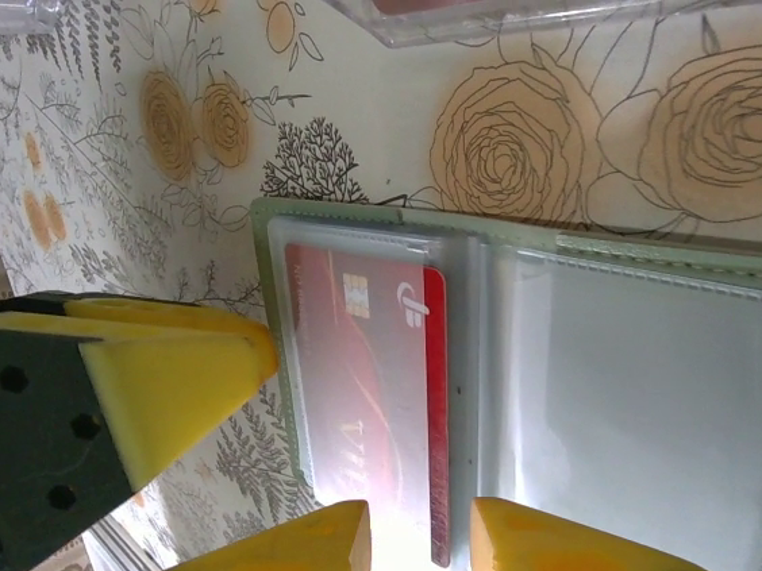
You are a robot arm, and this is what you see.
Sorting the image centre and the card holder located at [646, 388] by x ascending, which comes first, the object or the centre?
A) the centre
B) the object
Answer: A
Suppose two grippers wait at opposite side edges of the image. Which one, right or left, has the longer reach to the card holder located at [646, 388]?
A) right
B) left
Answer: B
